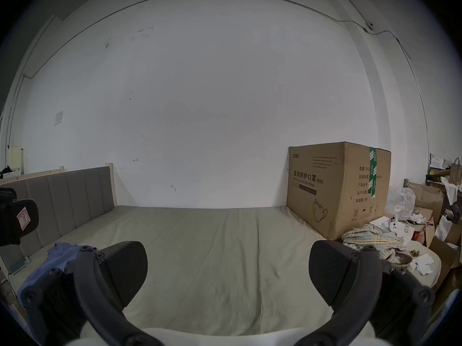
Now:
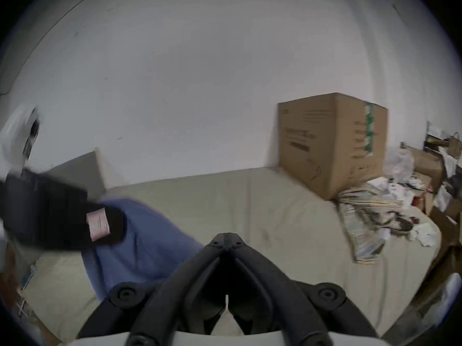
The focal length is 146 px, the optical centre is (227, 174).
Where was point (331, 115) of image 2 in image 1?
[339, 162]
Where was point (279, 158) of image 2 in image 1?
[287, 199]
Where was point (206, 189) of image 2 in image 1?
[216, 224]
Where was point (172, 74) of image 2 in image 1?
[195, 108]
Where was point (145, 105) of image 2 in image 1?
[165, 134]
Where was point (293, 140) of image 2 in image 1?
[302, 183]
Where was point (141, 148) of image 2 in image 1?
[155, 174]
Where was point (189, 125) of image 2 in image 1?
[205, 160]
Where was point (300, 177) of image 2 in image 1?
[306, 218]
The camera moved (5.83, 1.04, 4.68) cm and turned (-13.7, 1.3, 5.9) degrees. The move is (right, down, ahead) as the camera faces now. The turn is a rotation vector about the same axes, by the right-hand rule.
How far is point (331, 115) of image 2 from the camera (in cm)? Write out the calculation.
Same point in image 1: (339, 162)
Lens distortion: too large to triangulate
Depth: about 48.9 cm
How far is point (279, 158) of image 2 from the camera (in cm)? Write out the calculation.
Same point in image 1: (287, 199)
Lens distortion: small
Corrected for the turn = (287, 199) rotated by (13.7, -1.3, -5.9) degrees = (283, 158)
Disparity in x = 283 - 279 = 4 px, too small to triangulate
Depth: about 112.8 cm
